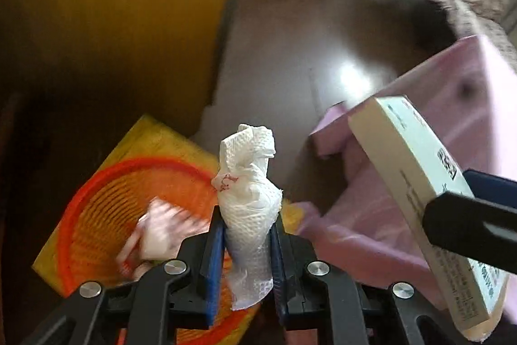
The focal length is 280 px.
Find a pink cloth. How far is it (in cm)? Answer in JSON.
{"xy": [469, 95], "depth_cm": 32.1}
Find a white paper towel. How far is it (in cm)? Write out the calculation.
Position in the image: (250, 203)
Endpoints: (223, 219), (279, 211)
Span in pixels = sqrt((279 - 223)**2 + (219 - 211)**2) = 57 px
True span ~ 2.3 cm
Distance = focal length * true span / span in pixels = 280 * 2.3 / 57 = 11.3 cm
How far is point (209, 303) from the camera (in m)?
0.068
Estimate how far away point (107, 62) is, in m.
0.458
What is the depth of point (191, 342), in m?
0.218
